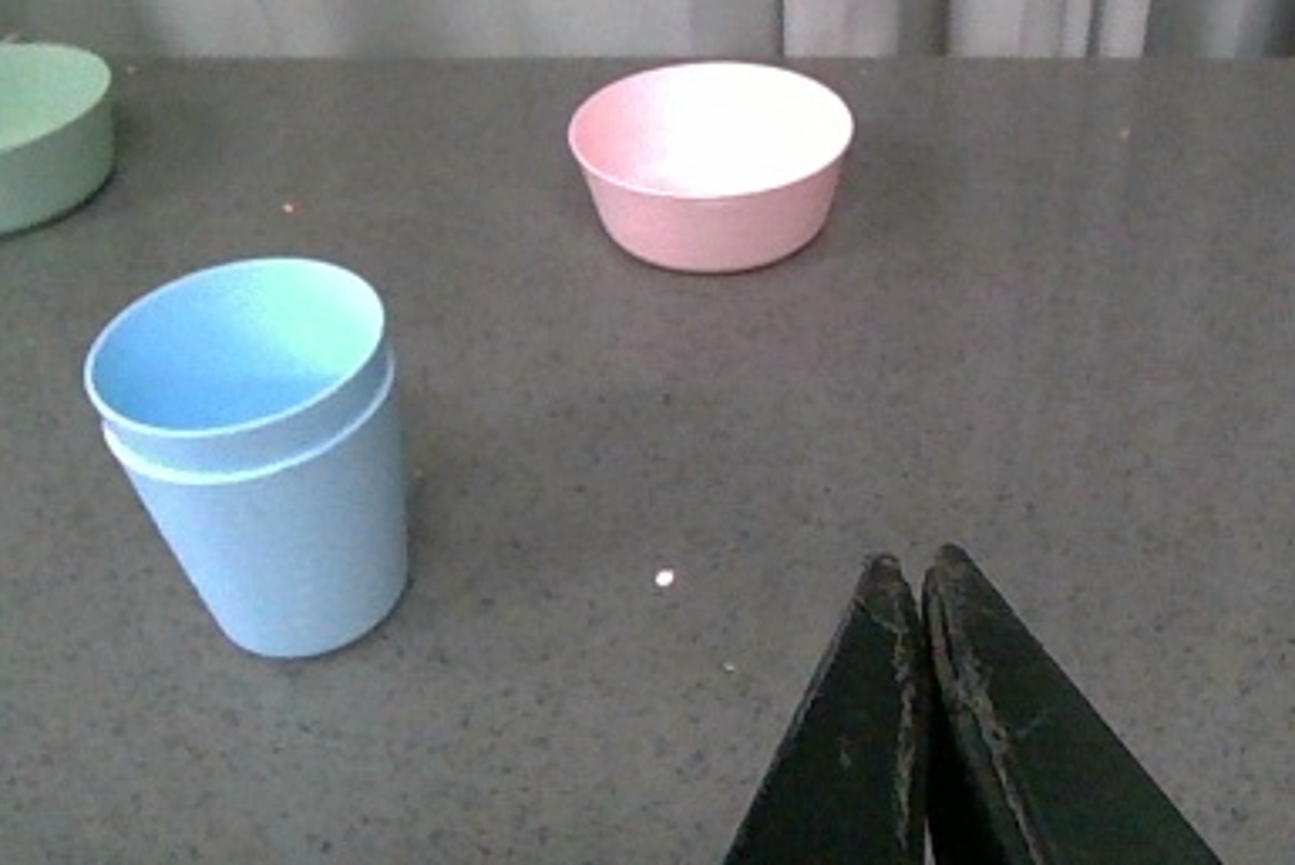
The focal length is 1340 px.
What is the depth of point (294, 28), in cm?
74.2
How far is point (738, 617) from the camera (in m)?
0.40
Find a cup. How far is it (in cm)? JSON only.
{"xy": [240, 385], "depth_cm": 39.5}
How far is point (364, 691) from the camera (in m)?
0.38
